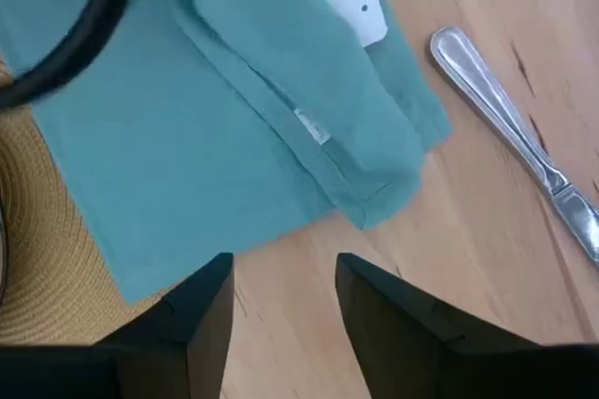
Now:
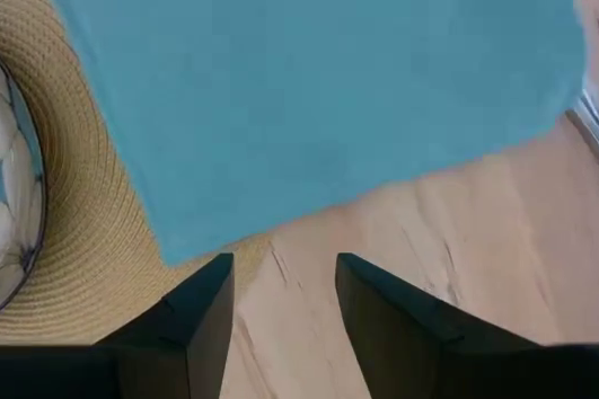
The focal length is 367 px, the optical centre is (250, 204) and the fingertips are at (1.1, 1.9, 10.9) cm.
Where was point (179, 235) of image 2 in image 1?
[136, 273]
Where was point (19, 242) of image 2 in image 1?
out of view
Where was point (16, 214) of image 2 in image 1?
out of view
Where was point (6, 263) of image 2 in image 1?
out of view
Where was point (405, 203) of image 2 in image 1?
[355, 231]
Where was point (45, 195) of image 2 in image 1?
[6, 244]
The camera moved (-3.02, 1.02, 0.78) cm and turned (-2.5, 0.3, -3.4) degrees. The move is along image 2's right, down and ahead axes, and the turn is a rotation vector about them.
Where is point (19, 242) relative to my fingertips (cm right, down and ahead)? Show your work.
Same point in image 1: out of view, so can't triangulate
Depth by eye ≈ 21.9 cm
Right of the camera = (x − centre x) × depth ÷ focal length = (19 − 250) × 21.9 ÷ 367 = -13.8 cm
Down from the camera = (y − centre y) × depth ÷ focal length = (242 − 204) × 21.9 ÷ 367 = 2.3 cm
Offset = (right, down, depth) − fingertips = (-13.8, 2.3, 21.9) − (1.1, 1.9, 10.9) = (-14.9, 0.4, 11.0) cm
Between the fingers? no
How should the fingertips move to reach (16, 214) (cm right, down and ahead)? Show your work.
Same point in image 1: out of view, so can't triangulate
Depth by eye ≈ 22.0 cm
Right of the camera ≈ -14.2 cm
Down from the camera ≈ 0.6 cm
Offset = (right, down, depth) − fingertips = (-14.2, 0.6, 22.0) − (1.1, 1.9, 10.9) = (-15.3, -1.3, 11.1) cm
Between the fingers? no
